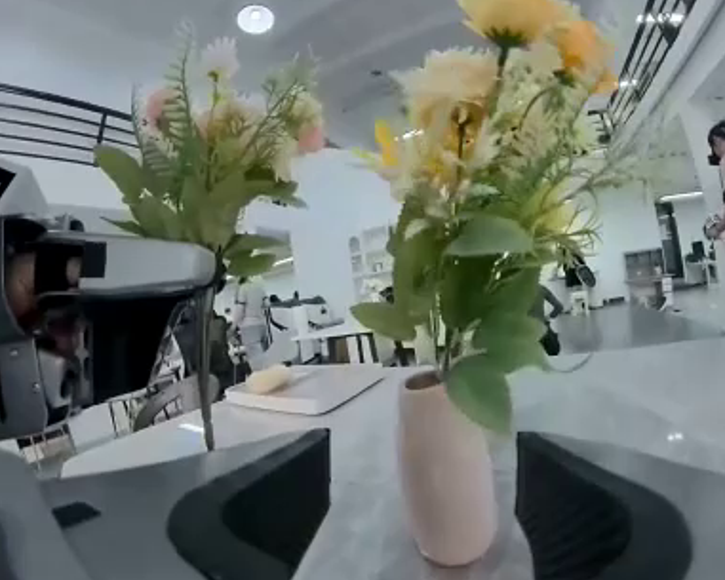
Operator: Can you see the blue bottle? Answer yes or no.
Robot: No
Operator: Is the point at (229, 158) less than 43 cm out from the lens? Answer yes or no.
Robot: Yes
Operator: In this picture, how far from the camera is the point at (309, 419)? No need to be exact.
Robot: 49 cm
